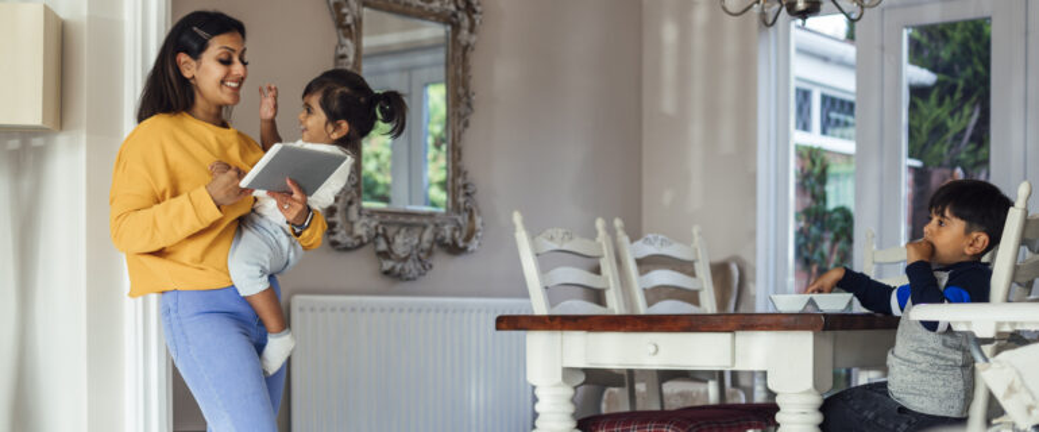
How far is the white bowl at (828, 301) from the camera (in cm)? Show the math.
Edges: (810, 298), (853, 298)
Real span ≈ 10.6 cm
Span in pixels = 853 − 810 = 43 px
Focal length ≈ 1150 px
Depth = focal length × real span / span in pixels = 1150 × 10.6 / 43 = 283.5 cm
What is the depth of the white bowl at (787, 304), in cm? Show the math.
Edges: (769, 299), (811, 299)
Real span ≈ 10.4 cm
Span in pixels = 811 − 769 = 42 px
Depth = focal length × real span / span in pixels = 1150 × 10.4 / 42 = 284.8 cm
